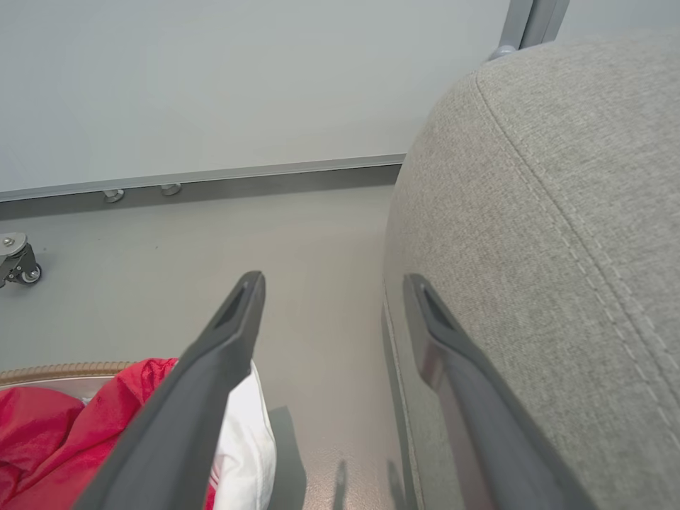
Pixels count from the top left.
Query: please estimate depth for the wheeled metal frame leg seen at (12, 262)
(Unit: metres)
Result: ~0.498 m.
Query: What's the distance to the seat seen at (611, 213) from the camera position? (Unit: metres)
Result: ~0.136 m.
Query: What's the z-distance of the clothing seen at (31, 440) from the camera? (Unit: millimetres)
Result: ~260 mm.
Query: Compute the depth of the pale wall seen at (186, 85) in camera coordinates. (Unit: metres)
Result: ~0.472 m.
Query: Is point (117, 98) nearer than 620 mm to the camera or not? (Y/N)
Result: Y.
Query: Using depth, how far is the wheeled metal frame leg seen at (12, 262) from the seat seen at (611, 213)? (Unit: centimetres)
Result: ~71.2 cm.
